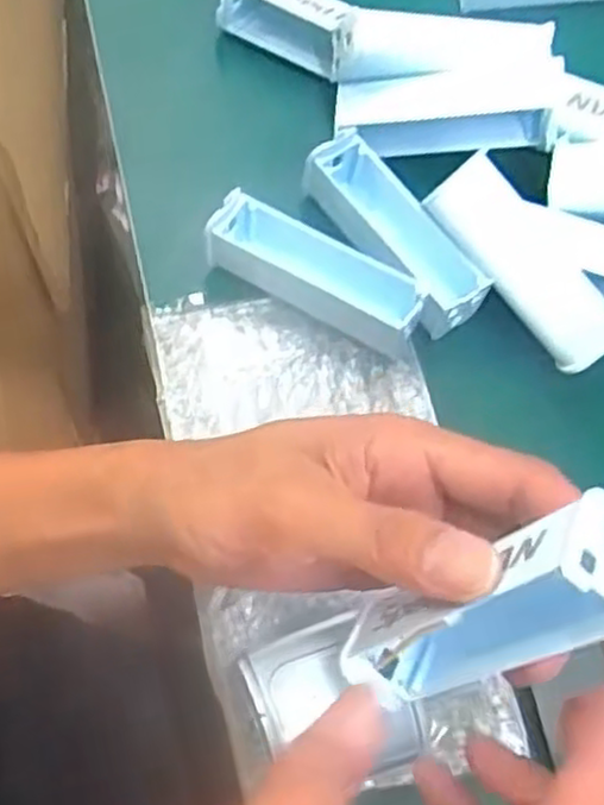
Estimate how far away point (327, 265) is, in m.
0.37
